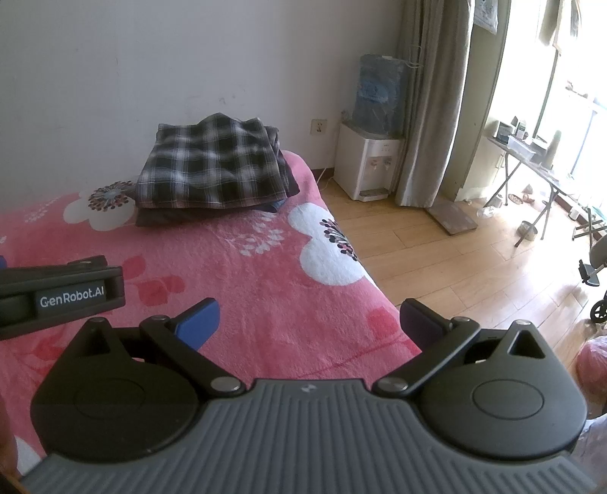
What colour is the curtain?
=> Grey
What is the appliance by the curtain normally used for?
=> Dispensing drinking water
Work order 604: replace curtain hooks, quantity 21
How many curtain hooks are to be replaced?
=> 21 hooks
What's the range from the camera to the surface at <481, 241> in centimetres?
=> Close to 124.0 centimeters.
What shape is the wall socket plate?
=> Square
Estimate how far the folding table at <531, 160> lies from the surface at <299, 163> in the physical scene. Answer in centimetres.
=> I get 120.9 centimeters.
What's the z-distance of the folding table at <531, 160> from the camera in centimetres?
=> That's 101.5 centimeters.
